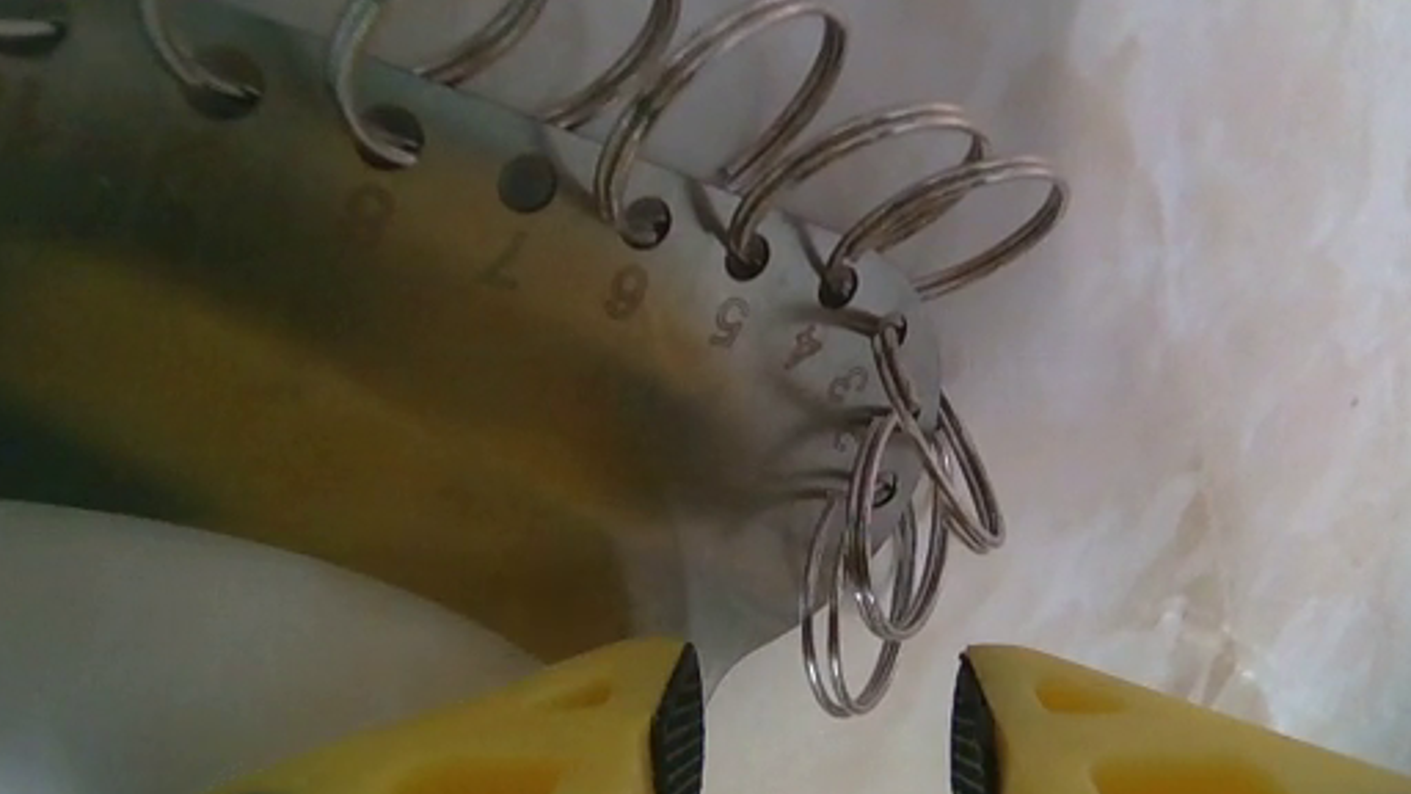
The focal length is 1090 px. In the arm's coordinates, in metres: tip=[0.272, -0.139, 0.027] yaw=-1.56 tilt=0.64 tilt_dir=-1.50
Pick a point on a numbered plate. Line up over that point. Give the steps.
Numbered plate: at (417, 379)
Where the gripper would land: (734, 601)
Gap right in the picture ≈ -0.026 m
Gap up in the picture ≈ 0.032 m
Picture right, in the arm's axes = (cos(yaw), sin(yaw)) = (cos(-1.56), sin(-1.56)) = (0.011, -1.000)
Picture up, in the arm's axes = (-sin(yaw), cos(yaw)) = (1.000, 0.011)
Move = gap right × picture right + gap up × picture up = -0.026 × (0.011, -1.000) + 0.032 × (1.000, 0.011) = (0.032, 0.026) m
Goal = tip + move = (0.272, -0.139) + (0.032, 0.026) = (0.304, -0.113) m
Length of the move = √(0.032² + 0.026²) = 0.041 m
Lined up to begin with (within 0.02 m)? 0.041 ≥ 0.02, so no
